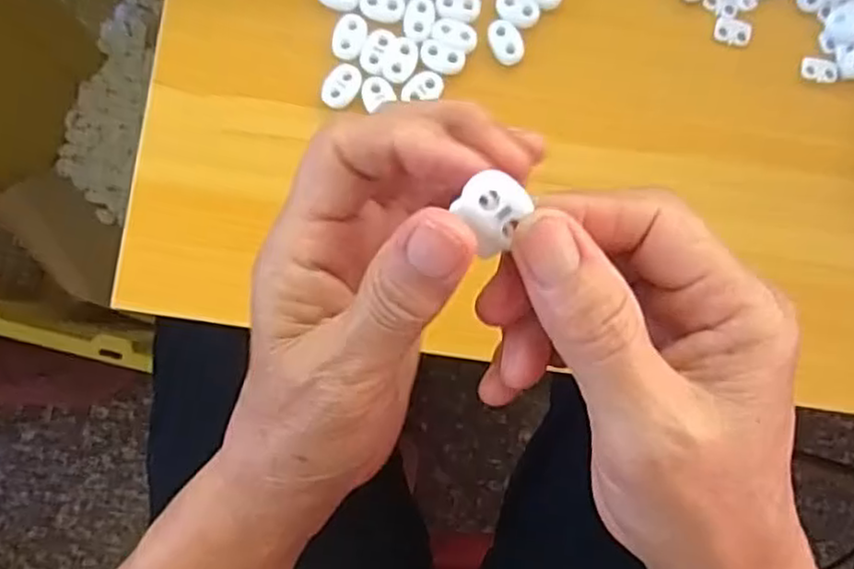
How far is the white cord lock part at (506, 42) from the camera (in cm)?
34.9
